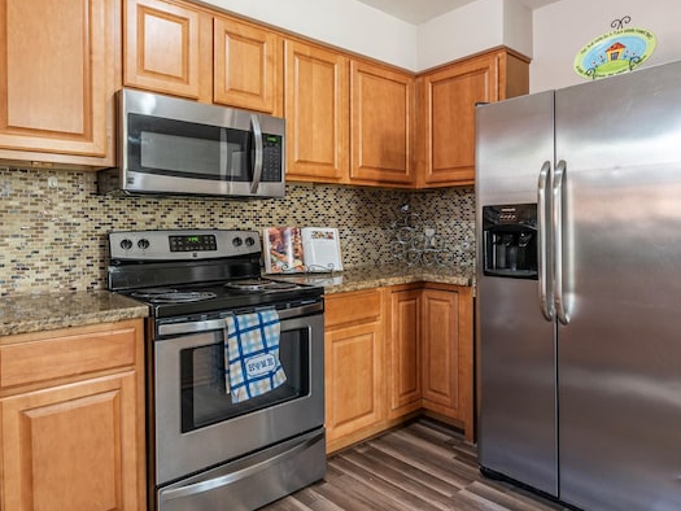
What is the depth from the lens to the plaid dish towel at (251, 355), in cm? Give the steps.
Edge pixels: (255, 311), (255, 397)
Actual span across the line of sight ≈ 33.6 cm
Span in pixels = 397 - 311 = 86 px
Focal length ≈ 490 px
Depth = focal length × actual span / span in pixels = 490 × 33.6 / 86 = 191.4 cm
